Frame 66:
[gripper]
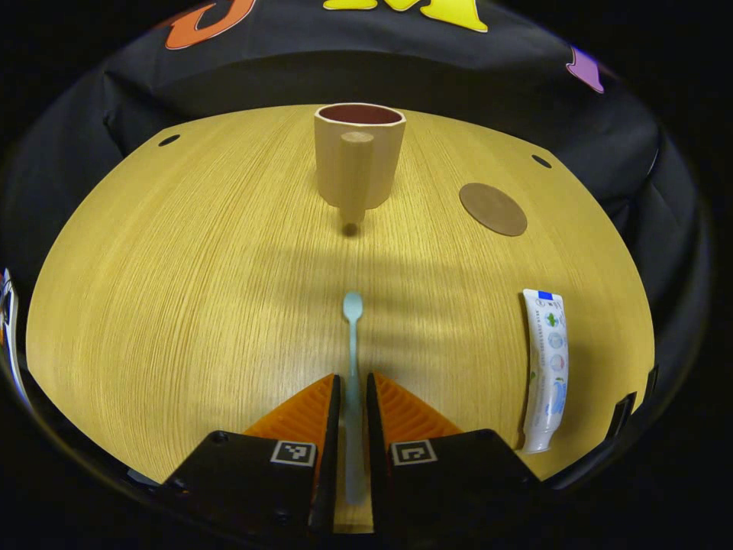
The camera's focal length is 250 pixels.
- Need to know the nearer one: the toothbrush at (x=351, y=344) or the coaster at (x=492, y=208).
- the toothbrush
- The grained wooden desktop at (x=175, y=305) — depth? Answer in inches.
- 6.2 inches
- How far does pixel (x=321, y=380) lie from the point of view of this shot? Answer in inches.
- 4.9 inches
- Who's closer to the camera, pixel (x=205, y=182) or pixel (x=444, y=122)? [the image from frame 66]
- pixel (x=205, y=182)
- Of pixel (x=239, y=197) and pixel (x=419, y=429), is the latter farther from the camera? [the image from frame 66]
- no
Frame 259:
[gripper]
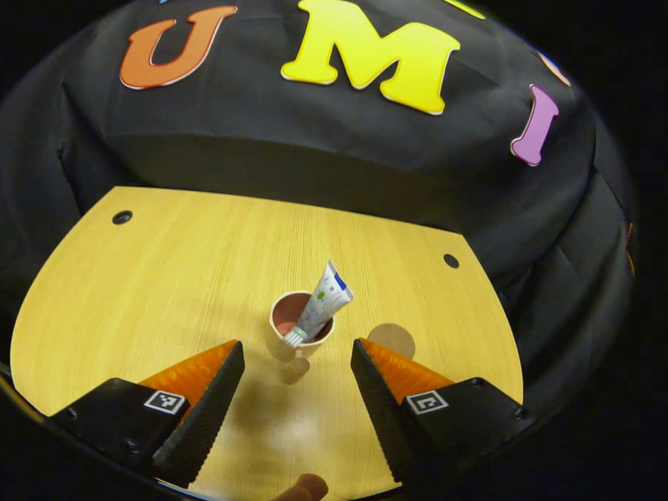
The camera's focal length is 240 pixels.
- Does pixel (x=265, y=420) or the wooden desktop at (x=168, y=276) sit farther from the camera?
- the wooden desktop at (x=168, y=276)
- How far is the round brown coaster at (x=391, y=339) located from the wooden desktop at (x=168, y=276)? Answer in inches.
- 15.2 inches
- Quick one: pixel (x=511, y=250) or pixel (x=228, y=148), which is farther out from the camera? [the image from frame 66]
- pixel (x=228, y=148)
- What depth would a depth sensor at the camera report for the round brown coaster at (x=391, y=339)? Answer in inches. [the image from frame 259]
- 13.8 inches
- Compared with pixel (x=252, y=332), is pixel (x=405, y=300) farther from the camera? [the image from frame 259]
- yes
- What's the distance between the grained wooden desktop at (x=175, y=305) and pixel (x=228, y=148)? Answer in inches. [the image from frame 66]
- 11.7 inches
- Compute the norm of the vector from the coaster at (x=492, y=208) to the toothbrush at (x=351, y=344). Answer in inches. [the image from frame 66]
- 9.4 inches
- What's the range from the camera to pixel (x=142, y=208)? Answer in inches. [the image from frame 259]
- 15.1 inches
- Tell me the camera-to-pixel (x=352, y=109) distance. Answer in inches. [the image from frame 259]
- 14.4 inches
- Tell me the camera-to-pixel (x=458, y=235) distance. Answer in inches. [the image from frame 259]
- 26.3 inches
